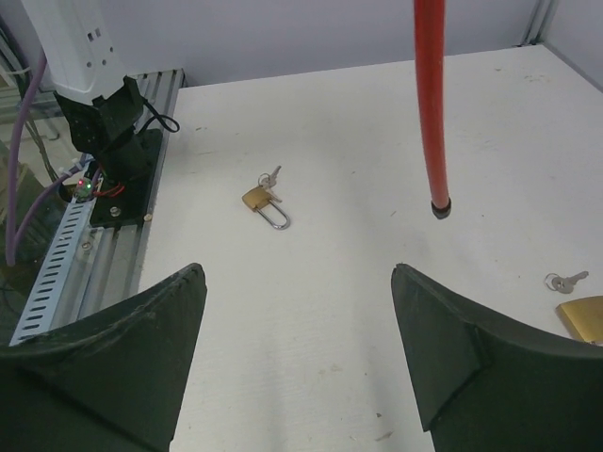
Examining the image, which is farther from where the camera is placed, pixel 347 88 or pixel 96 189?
pixel 347 88

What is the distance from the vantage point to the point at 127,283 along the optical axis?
16.30 inches

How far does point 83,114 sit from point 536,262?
527 millimetres

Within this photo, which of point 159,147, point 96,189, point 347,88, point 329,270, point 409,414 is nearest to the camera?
point 409,414

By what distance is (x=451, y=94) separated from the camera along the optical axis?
607mm

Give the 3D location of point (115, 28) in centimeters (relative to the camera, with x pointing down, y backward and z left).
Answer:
(-36.9, -66.9, 34.6)

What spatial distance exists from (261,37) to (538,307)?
2.135ft

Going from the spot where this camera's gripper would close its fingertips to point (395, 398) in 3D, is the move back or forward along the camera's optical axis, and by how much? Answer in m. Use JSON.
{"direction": "forward", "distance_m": 0.167}

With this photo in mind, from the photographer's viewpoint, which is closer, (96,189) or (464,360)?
(464,360)

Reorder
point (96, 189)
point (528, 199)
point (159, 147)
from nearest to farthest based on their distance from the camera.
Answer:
1. point (528, 199)
2. point (96, 189)
3. point (159, 147)

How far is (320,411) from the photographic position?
314 millimetres

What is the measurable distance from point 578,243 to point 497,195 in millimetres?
100

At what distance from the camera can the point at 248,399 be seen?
32.5 cm

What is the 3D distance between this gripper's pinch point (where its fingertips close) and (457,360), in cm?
7.3

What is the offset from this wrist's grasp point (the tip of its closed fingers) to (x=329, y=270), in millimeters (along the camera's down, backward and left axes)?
(29, -255, -30)

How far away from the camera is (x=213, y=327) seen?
371 millimetres

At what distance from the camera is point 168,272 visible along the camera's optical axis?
418 millimetres

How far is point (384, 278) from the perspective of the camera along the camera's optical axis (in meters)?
0.393

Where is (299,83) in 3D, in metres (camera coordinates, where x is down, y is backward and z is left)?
(-0.264, -0.663, 0.007)

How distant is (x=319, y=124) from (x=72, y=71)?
0.334m

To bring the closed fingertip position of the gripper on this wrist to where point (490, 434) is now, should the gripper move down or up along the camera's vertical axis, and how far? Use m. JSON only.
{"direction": "down", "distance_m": 0.025}

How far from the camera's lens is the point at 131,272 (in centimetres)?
42.3

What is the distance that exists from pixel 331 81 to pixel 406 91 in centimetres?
13.5

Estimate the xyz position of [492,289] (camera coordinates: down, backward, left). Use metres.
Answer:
(0.063, -0.376, -0.195)

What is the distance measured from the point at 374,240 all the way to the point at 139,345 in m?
0.360

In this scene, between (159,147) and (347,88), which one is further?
(347,88)

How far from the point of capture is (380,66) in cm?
68.3
